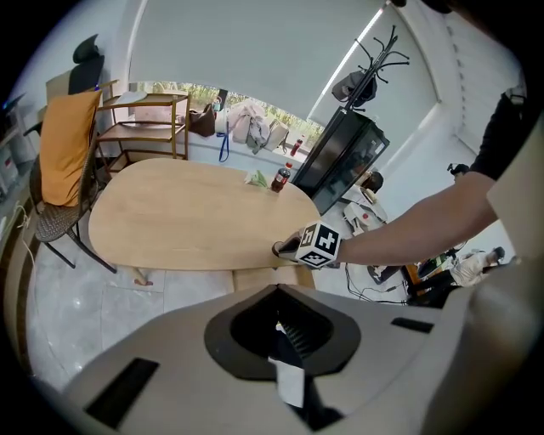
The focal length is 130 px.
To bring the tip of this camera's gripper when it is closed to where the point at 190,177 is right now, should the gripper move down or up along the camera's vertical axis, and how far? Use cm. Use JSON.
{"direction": "up", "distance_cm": 22.6}

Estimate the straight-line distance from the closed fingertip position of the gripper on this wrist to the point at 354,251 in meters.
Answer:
0.24

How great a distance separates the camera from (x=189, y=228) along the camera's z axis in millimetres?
355

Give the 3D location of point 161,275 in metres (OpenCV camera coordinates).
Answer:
(-0.638, 0.323, 0.547)

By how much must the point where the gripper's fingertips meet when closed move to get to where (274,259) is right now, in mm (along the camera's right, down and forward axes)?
(-9, 85, 310)

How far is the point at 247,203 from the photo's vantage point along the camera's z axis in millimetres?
521

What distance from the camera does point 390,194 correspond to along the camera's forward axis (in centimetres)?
206.5

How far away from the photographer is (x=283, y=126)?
101.4 cm

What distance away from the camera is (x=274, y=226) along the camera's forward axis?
0.51m

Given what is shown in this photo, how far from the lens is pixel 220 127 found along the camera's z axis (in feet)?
2.93

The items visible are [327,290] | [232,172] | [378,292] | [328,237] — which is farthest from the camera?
[378,292]

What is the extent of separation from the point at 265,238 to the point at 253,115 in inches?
39.78

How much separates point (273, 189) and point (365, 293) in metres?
1.43

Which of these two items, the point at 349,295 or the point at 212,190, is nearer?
the point at 212,190

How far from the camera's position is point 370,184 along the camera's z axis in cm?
175.8

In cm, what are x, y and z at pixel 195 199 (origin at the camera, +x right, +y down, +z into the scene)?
(-29.1, -7.1, 42.4)

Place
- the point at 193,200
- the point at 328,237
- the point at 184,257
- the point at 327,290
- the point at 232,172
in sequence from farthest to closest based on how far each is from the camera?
the point at 327,290 > the point at 232,172 > the point at 193,200 > the point at 184,257 > the point at 328,237

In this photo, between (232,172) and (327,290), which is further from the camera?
(327,290)

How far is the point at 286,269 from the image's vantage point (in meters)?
0.54

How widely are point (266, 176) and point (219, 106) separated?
0.87 m

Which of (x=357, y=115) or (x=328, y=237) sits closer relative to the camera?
(x=328, y=237)

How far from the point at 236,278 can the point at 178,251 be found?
22.3cm

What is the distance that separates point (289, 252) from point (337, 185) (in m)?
1.03

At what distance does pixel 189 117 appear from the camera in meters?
0.73

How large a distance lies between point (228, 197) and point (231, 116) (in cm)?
88.0

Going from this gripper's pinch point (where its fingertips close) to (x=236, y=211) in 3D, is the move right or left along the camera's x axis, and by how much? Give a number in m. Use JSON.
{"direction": "left", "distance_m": 0.150}

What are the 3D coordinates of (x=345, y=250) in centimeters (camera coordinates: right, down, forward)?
(17.2, 7.7, 28.3)
